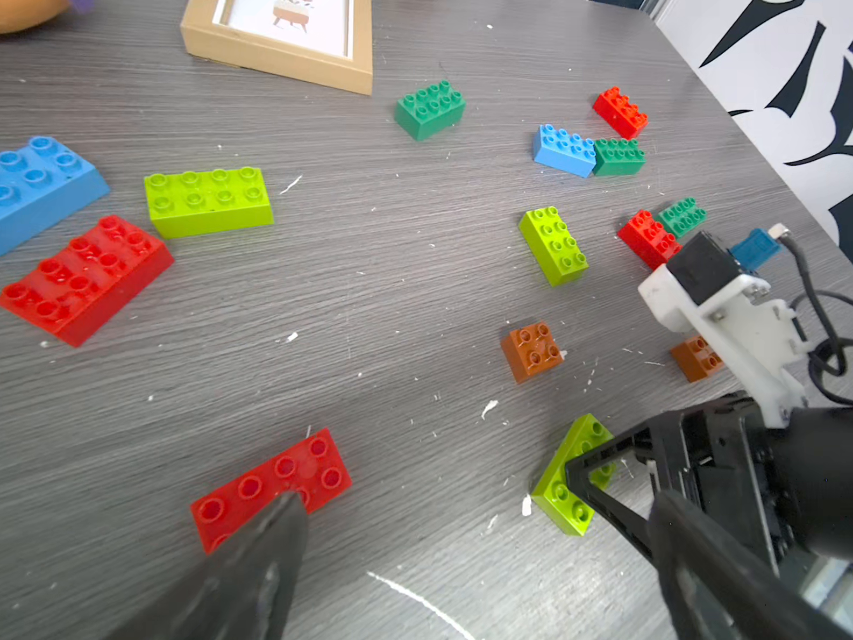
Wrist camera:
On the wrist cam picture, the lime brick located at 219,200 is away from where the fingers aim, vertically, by 4.3 centimeters up.
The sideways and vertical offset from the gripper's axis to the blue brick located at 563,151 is 9.5 centimeters to the right and 5.7 centimeters up.
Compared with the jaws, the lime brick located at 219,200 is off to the left.
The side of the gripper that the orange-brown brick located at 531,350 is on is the right.
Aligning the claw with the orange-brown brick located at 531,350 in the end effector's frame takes 4.3 centimeters to the right and 5.2 centimeters down.
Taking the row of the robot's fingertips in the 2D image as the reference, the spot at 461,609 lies below it.
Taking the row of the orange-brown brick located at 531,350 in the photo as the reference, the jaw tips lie below it.
